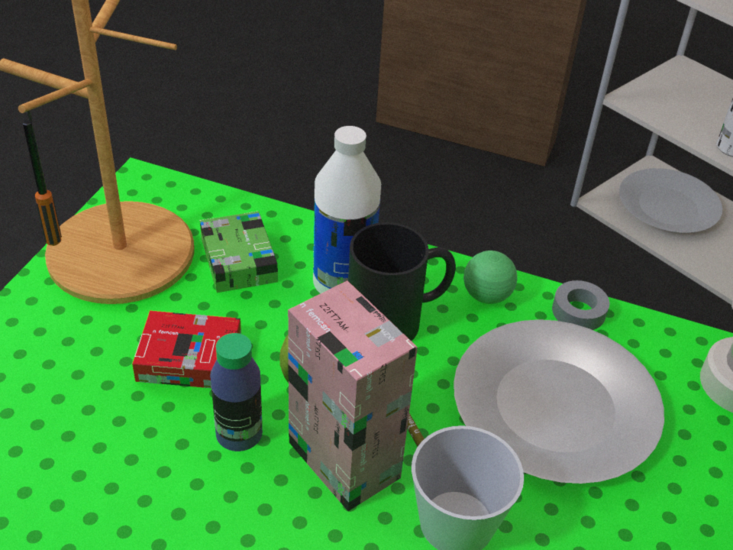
est. distance the surface at x=439, y=71 to the box seen at x=180, y=347 (meters)	1.43
the surface at x=689, y=254 minus the cup seen at x=464, y=486 depth (meters)	1.21
the box seen at x=180, y=347-the surface at x=374, y=3 closer to camera	box seen at x=180, y=347
